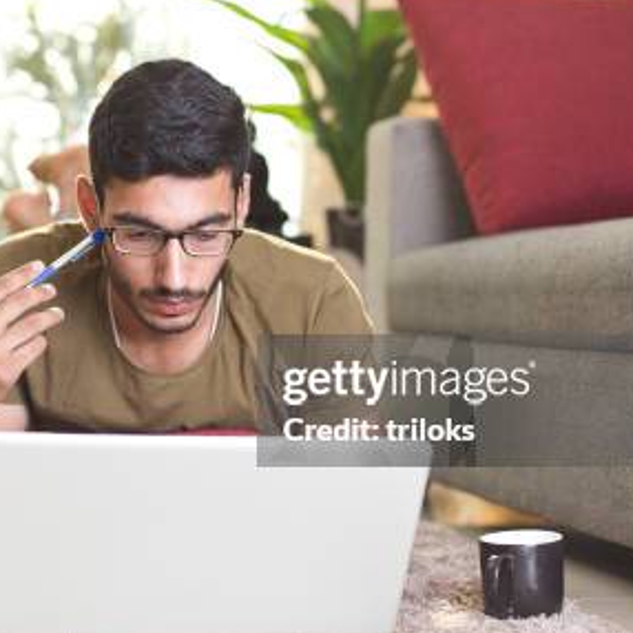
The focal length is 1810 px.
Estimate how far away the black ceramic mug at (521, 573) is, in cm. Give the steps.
Endpoints: (521, 528), (521, 619)
True span ≈ 9.7 cm
Span in pixels = 619 - 528 = 91 px
Distance = focal length · true span / span in pixels = 1810 · 9.7 / 91 = 192.9 cm
